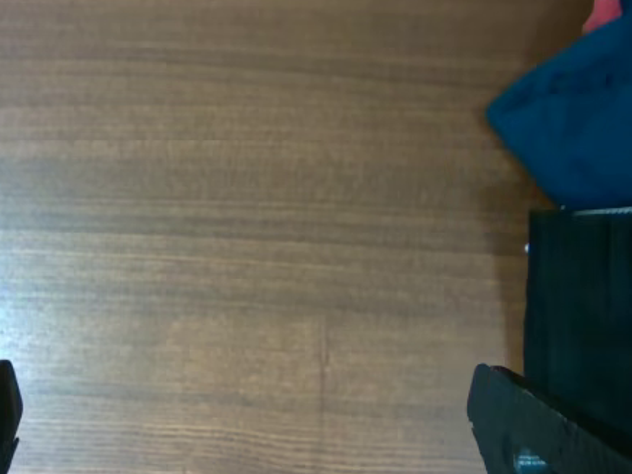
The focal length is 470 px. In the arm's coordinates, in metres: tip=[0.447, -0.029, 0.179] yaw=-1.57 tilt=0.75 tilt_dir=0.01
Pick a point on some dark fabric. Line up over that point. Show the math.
Dark fabric: pixel (624, 309)
Spot straight below the gripper: (256, 376)
Gap right in the picture ≈ 0.200 m
Gap up in the picture ≈ 0.036 m
Picture right, in the arm's axes = (cos(yaw), sin(yaw)) = (cos(-1.57), sin(-1.57)) = (0.001, -1.000)
Picture up, in the arm's axes = (-sin(yaw), cos(yaw)) = (1.000, 0.001)
Move = gap right · picture right + gap up · picture up = 0.200 · (0.001, -1.000) + 0.036 · (1.000, 0.001) = (0.036, -0.200) m
Target = tip + move = (0.447, -0.029) + (0.036, -0.200) = (0.483, -0.229) m
Distance to move = √(0.036² + (-0.200)²) = 0.203 m
Already lined up (within 0.02 m)? 0.203 ≥ 0.02, so no
